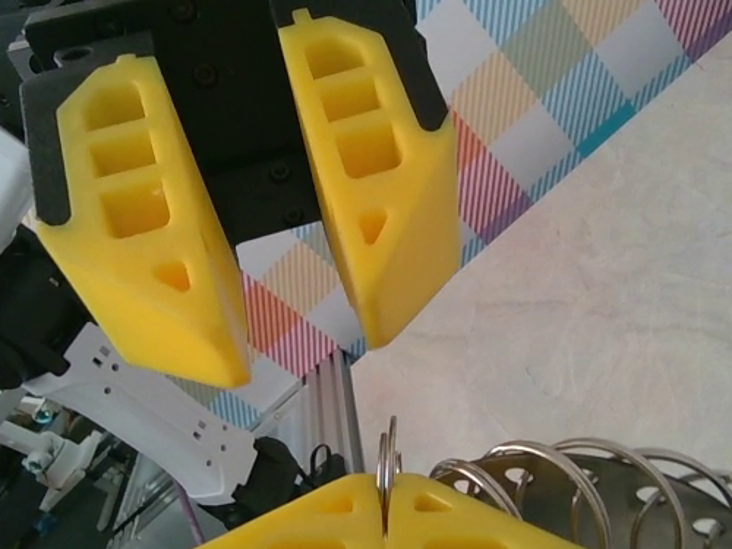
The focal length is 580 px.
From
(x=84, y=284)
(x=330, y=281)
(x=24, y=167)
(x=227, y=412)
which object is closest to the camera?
(x=84, y=284)

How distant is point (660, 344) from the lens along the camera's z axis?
1.503 feet

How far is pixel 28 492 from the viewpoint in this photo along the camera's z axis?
3488mm

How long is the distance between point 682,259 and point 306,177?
44.9 cm

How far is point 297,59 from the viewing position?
109 millimetres

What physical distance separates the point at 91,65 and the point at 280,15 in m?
0.039

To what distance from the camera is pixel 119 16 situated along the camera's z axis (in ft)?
0.406

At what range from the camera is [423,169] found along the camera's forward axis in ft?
0.320

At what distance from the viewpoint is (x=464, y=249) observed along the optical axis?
2.690 ft

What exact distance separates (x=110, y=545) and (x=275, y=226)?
3.499 feet

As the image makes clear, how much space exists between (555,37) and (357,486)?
2.423ft

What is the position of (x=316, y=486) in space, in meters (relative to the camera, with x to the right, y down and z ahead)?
(-0.054, 0.233, 0.625)

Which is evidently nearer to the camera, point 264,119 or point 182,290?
point 182,290

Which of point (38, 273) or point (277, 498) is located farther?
point (277, 498)

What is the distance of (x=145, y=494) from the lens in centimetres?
104.5

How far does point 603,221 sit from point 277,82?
543 millimetres

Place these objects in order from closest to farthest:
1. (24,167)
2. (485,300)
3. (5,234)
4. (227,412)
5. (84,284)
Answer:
(84,284) < (24,167) < (5,234) < (485,300) < (227,412)

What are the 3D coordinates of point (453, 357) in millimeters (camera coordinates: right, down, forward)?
(98, 94, 646)

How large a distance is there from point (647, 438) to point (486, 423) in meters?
0.159

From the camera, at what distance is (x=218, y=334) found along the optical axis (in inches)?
3.46

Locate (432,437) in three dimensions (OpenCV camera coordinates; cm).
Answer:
(6.9, 16.7, 58.5)

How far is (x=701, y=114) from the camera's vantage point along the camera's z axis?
23.72 inches

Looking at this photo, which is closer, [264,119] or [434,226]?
[434,226]
